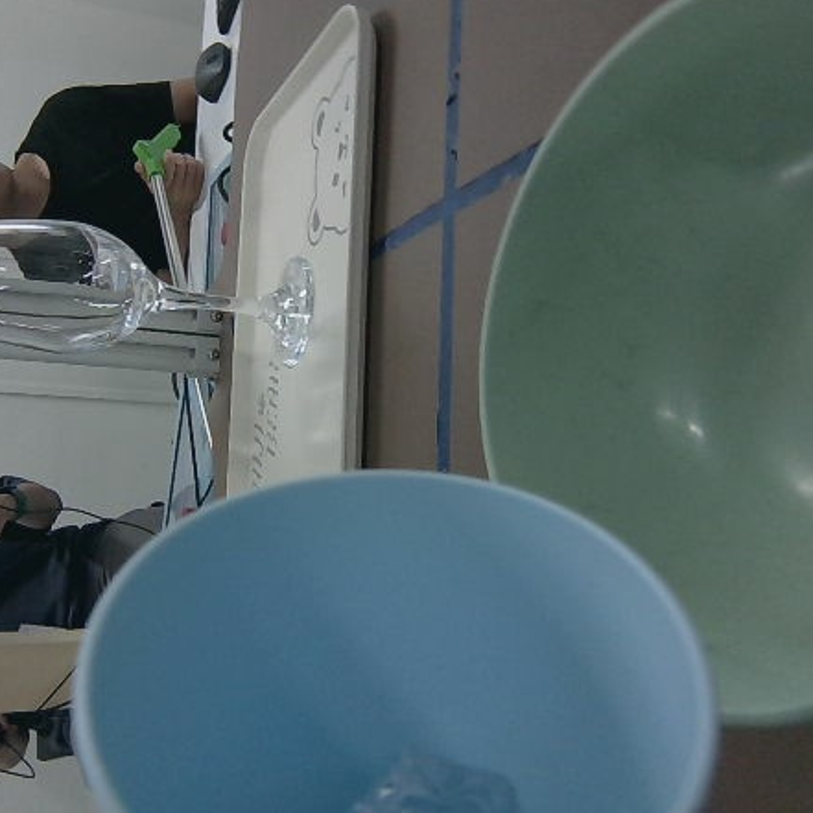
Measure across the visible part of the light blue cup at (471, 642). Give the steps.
Actual span ≈ 9.3 cm
Opposite edges: (85, 642), (695, 642)
Span in pixels = 695 − 85 = 610 px
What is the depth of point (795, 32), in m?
0.150
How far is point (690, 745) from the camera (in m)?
0.119
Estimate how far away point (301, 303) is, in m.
0.484
